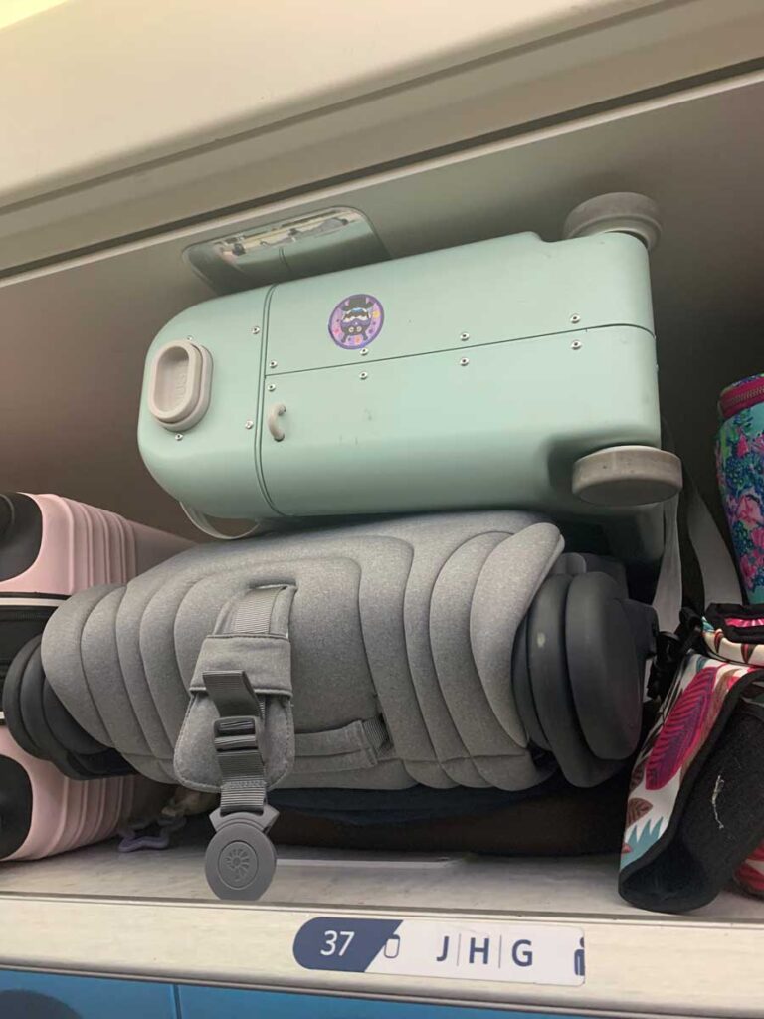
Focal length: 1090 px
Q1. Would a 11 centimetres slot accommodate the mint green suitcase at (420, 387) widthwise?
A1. No

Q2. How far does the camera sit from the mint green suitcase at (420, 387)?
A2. Roughly 93.3 centimetres

